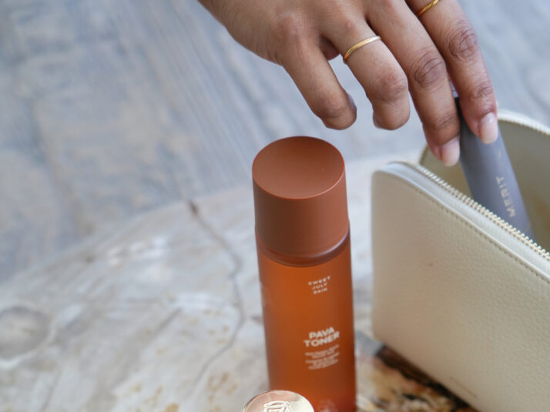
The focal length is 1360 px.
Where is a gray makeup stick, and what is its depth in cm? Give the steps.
Position in the image: (492, 178)
Edges: (456, 99), (531, 238)
Size in the image = sqrt((531 - 456)**2 + (238 - 99)**2) = 158 px
True size ~ 7.0 cm
Depth = focal length * true size / size in the image = 1360 * 7.0 / 158 = 60.3 cm
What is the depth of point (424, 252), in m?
0.619
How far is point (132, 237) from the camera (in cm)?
74.9
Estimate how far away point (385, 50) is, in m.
0.575
